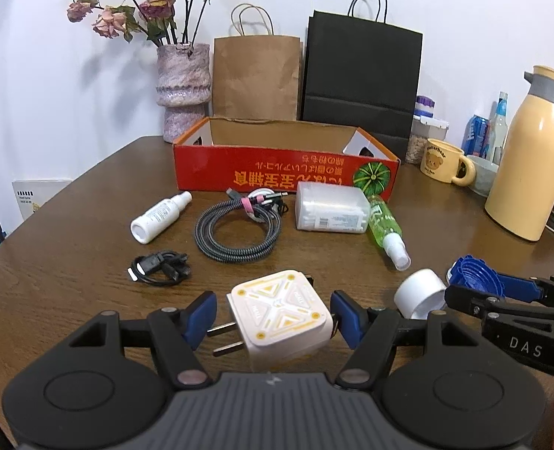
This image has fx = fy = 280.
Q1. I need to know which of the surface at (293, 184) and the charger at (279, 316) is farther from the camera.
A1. The surface at (293, 184) is further.

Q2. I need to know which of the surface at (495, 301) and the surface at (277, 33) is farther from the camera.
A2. The surface at (277, 33) is further.

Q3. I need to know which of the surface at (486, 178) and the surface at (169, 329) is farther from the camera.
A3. The surface at (486, 178) is further.

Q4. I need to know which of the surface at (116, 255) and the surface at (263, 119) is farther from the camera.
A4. The surface at (263, 119) is further.

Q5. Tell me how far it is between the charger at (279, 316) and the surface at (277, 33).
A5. Roughly 0.685m in a straight line.

